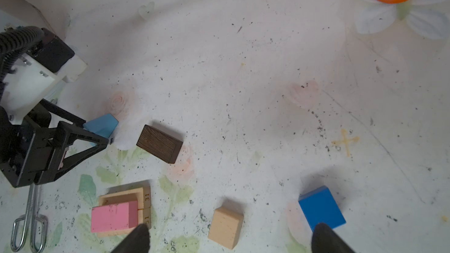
> How far forward must the end effector still travel before its fingertips come level with the pink bar at (112,217)?
A. 0.073 m
B. 0.114 m
B.
> Please find the distance between the dark brown bar at (156,142) and the gripper's fingertips.
A. 0.142 m
B. 0.099 m
C. 0.293 m
D. 0.204 m
D.
> How far to go forward till I'm level with the blue cube at (319,205)?
A. 0.042 m
B. 0.070 m
B.
> Give the distance from the end effector fingertips to the tan cube at (227,221).
A. 0.223 m
B. 0.631 m
C. 0.376 m
D. 0.133 m
D.
> Is the arm lined up on the blue cube at (319,205), give or take 0.05 m?
A. Yes
B. No
B.
> I'm aiming for the pink bar at (112,217): left or right from here?
A. right
B. left
B.
